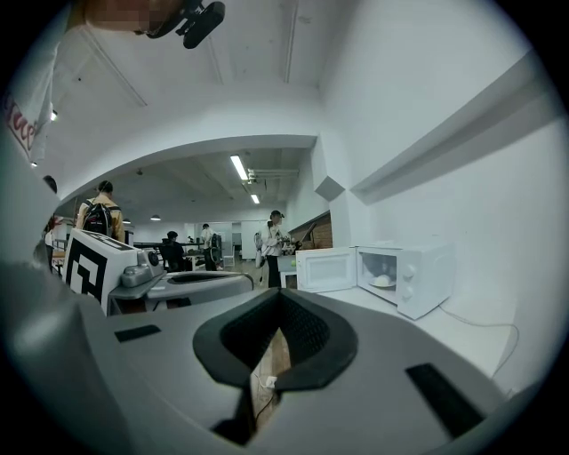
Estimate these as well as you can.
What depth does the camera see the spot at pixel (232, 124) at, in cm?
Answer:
123.9 cm from the camera.
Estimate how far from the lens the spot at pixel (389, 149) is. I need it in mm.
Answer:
Approximately 587 mm.
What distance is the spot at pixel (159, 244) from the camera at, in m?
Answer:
Depth: 2.218 m.
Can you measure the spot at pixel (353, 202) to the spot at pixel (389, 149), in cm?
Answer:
The distance is about 55.1 cm.
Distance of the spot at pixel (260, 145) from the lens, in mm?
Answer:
Around 1401 mm.
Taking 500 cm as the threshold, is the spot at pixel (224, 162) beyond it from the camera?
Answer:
no
